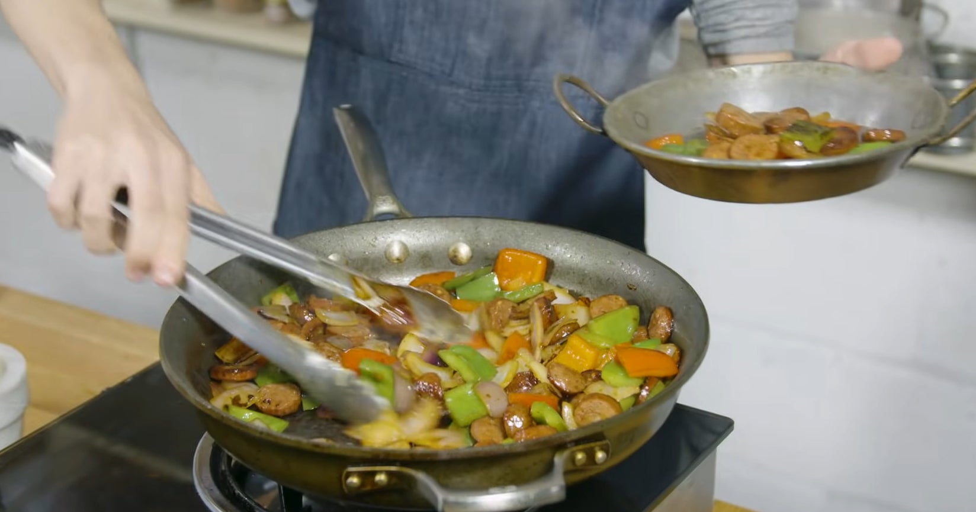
The orange bell pepper piece at 646,362 appears at a camera distance of 98.8 centimeters.
Of the green bell pepper piece at 259,416 and the pan rim at 436,453, the one sitting further away is the green bell pepper piece.
Measured in 3D, the distance from the pan rim at 436,453 to the green bell pepper piece at 259,416 is 17.5 centimeters.
